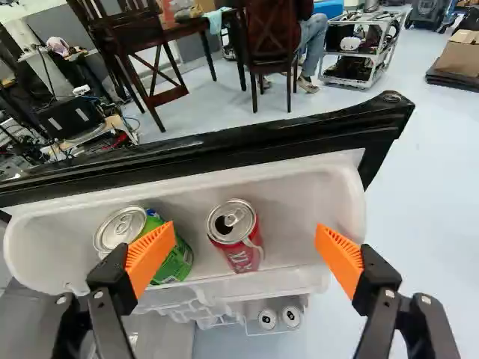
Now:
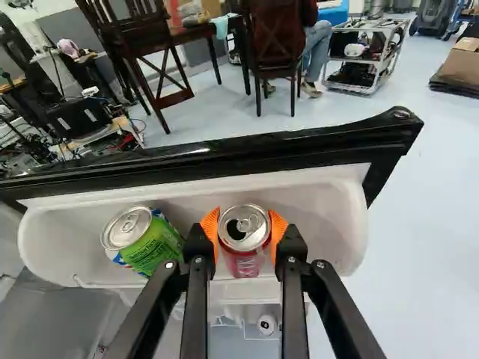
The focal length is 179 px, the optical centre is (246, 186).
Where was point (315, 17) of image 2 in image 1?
[310, 10]
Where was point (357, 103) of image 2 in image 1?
[353, 97]
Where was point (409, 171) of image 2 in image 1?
[406, 165]
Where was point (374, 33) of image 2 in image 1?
[370, 26]
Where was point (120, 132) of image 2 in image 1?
[113, 131]
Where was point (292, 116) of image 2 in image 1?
[288, 111]
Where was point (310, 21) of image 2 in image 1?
[306, 14]
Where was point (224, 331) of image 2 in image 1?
[226, 330]
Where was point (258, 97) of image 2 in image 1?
[254, 93]
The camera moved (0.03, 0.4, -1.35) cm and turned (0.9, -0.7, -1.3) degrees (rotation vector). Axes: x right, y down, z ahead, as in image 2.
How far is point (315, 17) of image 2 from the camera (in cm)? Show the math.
In image 1: (310, 10)
Lens distortion: too large to triangulate
Depth by eye ≈ 136.8 cm
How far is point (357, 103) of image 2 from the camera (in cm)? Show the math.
In image 1: (353, 97)
Lens distortion: small
Without the rotation = (353, 97) rotated by (-0.9, 0.7, 1.3) degrees = (357, 102)
Shift in y = 102 - 103 = -1 px, too small to triangulate
Depth by eye ≈ 175.8 cm
